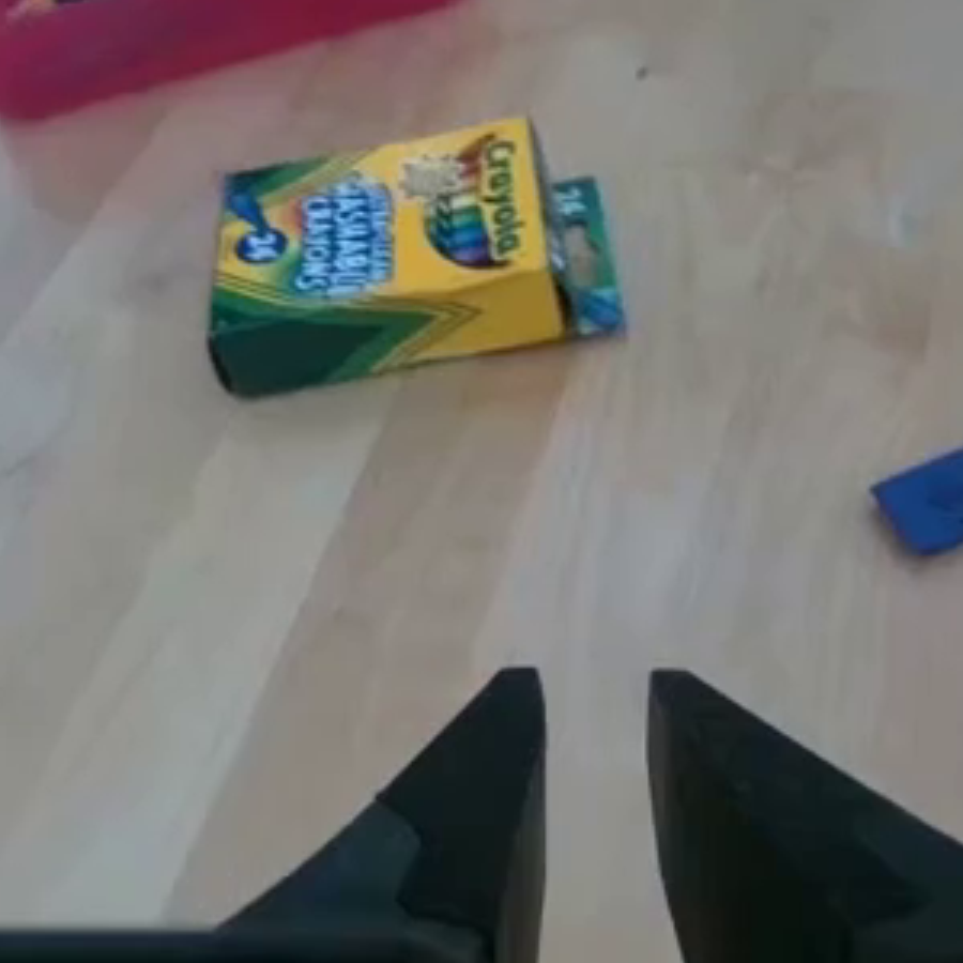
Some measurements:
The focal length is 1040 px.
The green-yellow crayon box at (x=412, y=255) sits 29.0 centimeters from the camera.
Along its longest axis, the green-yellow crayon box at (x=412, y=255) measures 12.0 centimeters.
